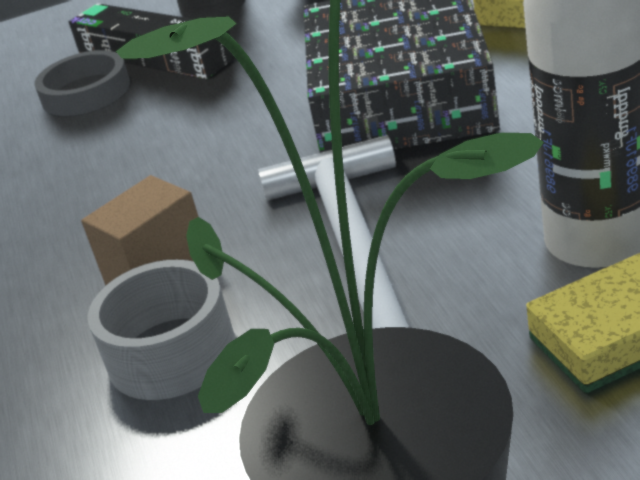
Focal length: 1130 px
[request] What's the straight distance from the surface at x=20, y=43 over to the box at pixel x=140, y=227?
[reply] 578 millimeters
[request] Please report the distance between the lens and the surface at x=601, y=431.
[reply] 659 millimeters
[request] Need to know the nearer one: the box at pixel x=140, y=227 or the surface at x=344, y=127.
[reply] The box at pixel x=140, y=227
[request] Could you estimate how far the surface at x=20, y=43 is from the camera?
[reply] 1299 millimeters
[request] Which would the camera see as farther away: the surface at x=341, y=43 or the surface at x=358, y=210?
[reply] The surface at x=341, y=43
